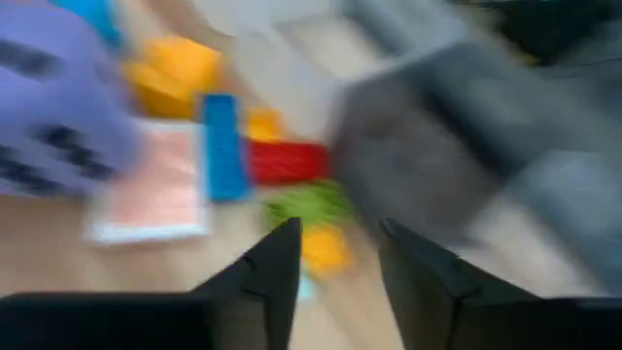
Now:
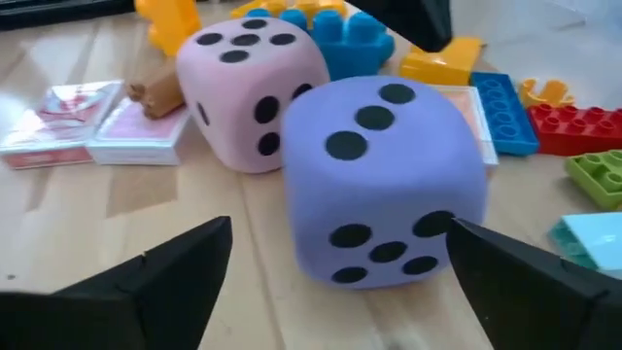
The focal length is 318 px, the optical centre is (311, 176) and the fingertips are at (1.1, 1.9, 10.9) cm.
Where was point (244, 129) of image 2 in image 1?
out of view
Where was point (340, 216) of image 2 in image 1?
out of view
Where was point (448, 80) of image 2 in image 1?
[175, 110]
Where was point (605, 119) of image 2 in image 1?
[295, 155]
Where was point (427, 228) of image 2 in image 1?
out of view
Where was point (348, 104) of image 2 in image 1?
out of view
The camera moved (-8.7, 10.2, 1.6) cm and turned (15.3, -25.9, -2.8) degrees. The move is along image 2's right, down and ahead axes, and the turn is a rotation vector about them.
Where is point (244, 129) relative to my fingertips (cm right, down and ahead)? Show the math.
In image 1: out of view, so can't triangulate
Depth by eye ≈ 19.0 cm
Right of the camera = (x - centre x) * depth / focal length = (244 - 311) * 19.0 / 318 = -4.0 cm
Down from the camera = (y - centre y) * depth / focal length = (129 - 176) * 19.0 / 318 = -2.8 cm
From the fingertips = (right, down, depth) - fingertips = (-4.0, -2.8, 19.0) - (1.1, 1.9, 10.9) = (-5.1, -4.7, 8.1) cm
Between the fingers? no
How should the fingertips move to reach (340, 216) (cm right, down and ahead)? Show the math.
In image 1: out of view, so can't triangulate
Depth by eye ≈ 11.2 cm
Right of the camera = (x - centre x) * depth / focal length = (340 - 311) * 11.2 / 318 = 1.0 cm
Down from the camera = (y - centre y) * depth / focal length = (216 - 176) * 11.2 / 318 = 1.4 cm
From the fingertips = (right, down, depth) - fingertips = (1.0, 1.4, 11.2) - (1.1, 1.9, 10.9) = (-0.1, -0.5, 0.3) cm
Between the fingers? yes
